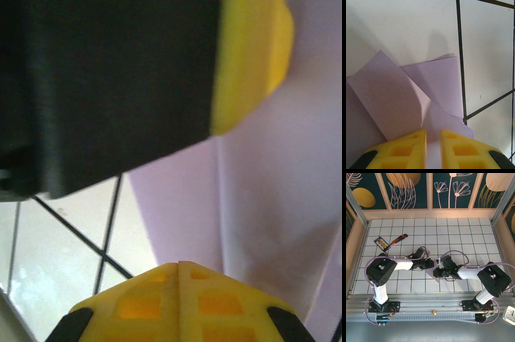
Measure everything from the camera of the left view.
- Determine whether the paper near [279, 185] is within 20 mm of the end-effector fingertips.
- No
